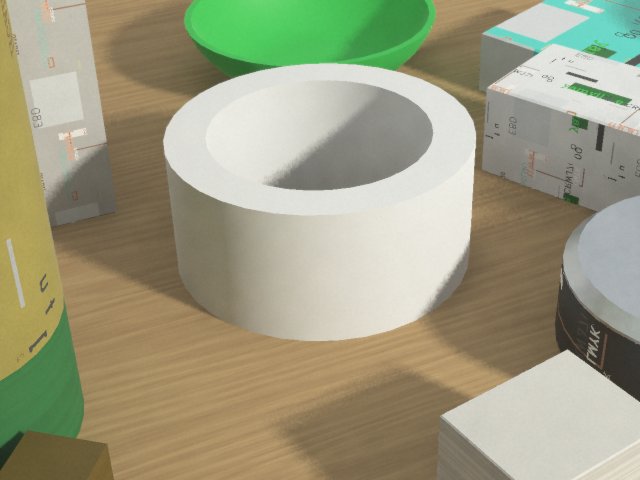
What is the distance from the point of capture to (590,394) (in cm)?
28.9

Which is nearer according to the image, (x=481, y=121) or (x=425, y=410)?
(x=425, y=410)

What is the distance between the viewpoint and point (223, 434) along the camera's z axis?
326mm

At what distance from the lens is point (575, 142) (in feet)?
1.341

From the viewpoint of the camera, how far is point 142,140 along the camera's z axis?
47.3cm

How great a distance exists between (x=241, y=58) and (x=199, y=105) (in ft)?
0.263

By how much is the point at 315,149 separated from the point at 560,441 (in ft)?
0.591

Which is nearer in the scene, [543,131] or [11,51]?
[11,51]

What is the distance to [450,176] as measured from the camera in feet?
1.146

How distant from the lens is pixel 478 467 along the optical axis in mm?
277

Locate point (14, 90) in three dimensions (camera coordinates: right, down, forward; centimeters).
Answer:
(-7.3, -3.6, 26.9)

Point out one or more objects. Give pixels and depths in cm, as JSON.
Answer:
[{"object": "bowl", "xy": [307, 32], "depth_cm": 54.7}]

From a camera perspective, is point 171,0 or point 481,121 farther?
point 171,0

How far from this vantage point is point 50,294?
0.982 ft

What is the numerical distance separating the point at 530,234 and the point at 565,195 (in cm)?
2.7

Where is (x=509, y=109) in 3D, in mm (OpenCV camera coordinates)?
(71, -49, 421)

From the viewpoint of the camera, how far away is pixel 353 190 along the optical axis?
34.4cm
